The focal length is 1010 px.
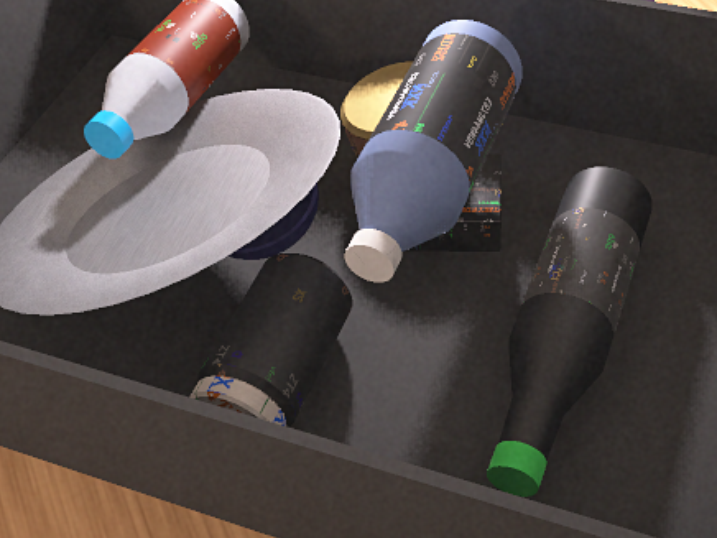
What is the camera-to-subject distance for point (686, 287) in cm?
67.6

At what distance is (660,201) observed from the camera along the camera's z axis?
0.729 m

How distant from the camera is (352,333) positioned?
2.210 ft

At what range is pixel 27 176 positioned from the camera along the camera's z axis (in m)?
0.802

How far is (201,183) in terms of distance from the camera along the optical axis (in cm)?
67.2

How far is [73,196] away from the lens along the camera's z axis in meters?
0.712

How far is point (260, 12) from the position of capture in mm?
828

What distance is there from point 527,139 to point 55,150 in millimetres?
373

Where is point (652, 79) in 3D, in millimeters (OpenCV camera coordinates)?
(212, -136, 729)

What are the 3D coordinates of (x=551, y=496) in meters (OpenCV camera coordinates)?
(0.113, 0.132, 0.582)

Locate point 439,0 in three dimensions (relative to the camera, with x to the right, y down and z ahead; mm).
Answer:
(60, -197, 752)

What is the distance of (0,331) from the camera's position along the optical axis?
70.0 cm

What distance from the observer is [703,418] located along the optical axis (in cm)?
60.7
